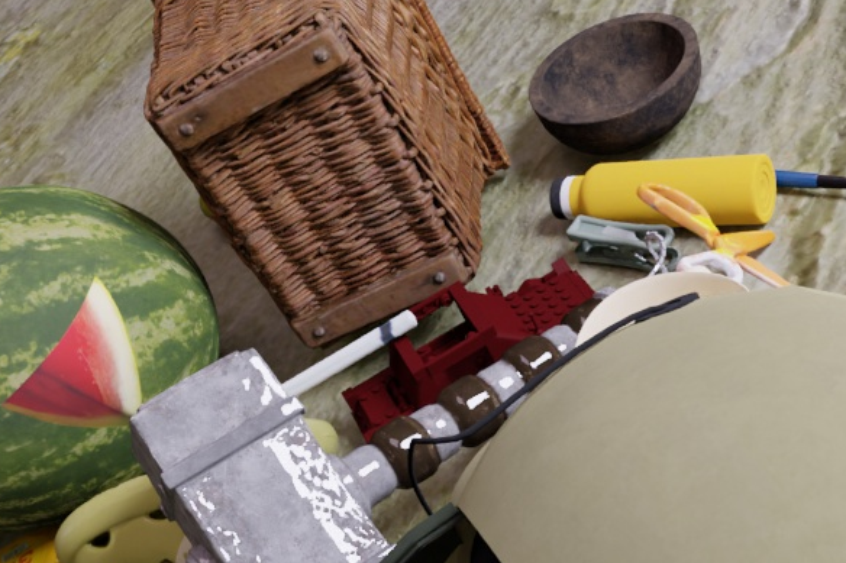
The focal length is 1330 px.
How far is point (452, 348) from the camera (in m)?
0.780
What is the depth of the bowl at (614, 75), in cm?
93.1
